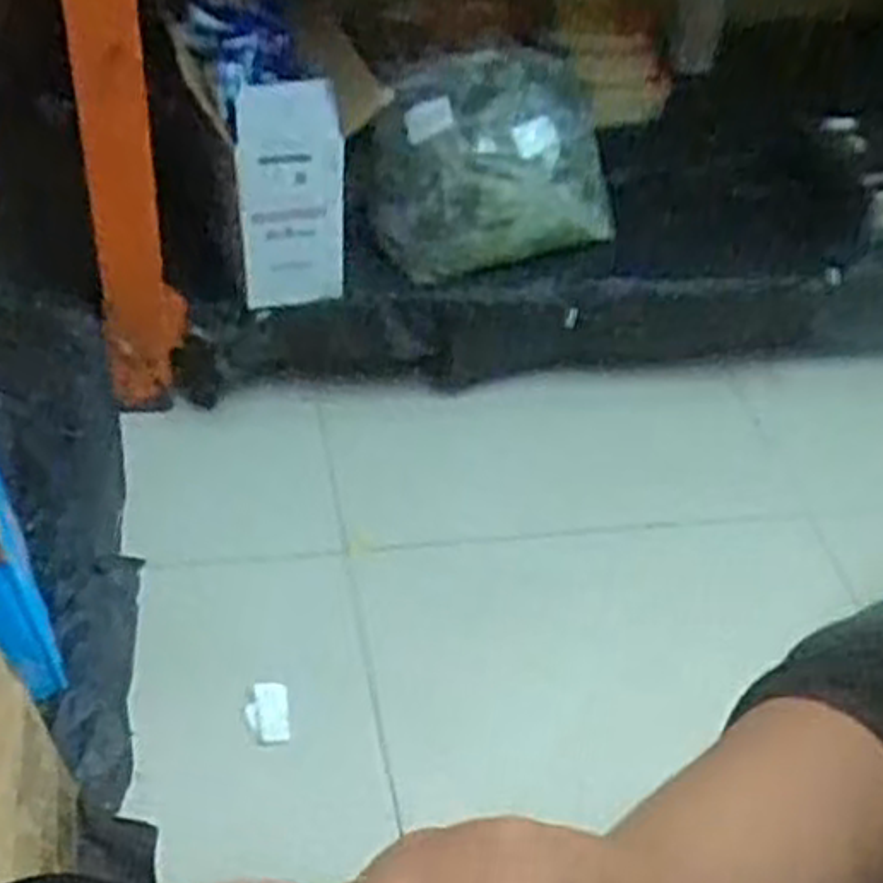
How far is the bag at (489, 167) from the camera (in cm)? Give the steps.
Edge pixels: (366, 196), (597, 139)
True size: about 29.4 cm
Apparent size = sqrt((597 - 366)^2 + (196 - 139)^2) = 238 px
Focal length: about 1260 px
Distance = focal length * true size / apparent size = 1260 * 29.4 / 238 = 155.6 cm
